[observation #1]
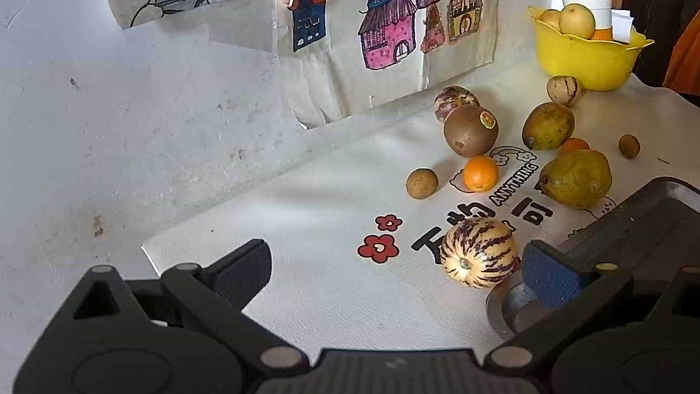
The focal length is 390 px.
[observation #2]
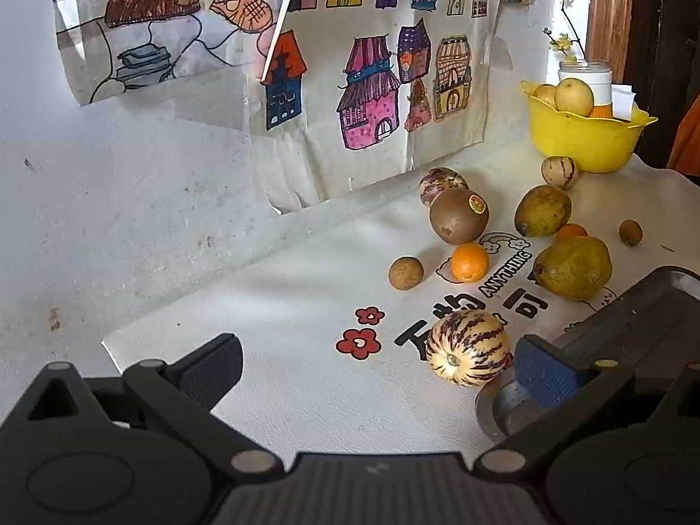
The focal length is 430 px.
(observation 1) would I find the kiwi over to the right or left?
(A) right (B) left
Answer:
(A) right
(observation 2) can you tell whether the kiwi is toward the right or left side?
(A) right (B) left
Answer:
(A) right
